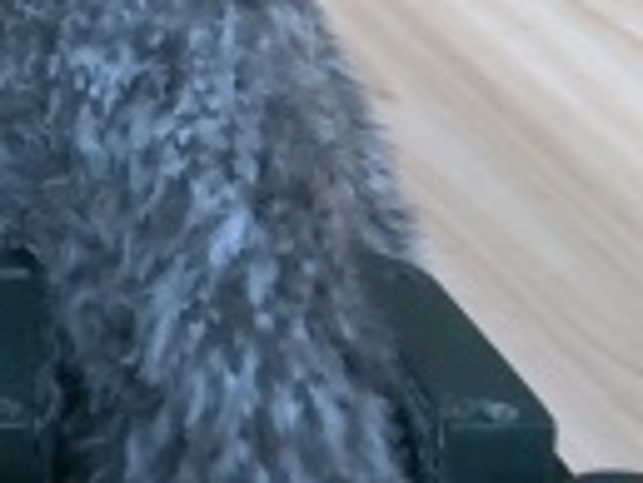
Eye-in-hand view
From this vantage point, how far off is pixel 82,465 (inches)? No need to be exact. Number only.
3

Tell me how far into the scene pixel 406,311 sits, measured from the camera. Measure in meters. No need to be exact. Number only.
0.09

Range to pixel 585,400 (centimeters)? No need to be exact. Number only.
23

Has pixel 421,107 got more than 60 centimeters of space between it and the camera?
No.

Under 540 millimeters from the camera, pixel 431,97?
Yes.

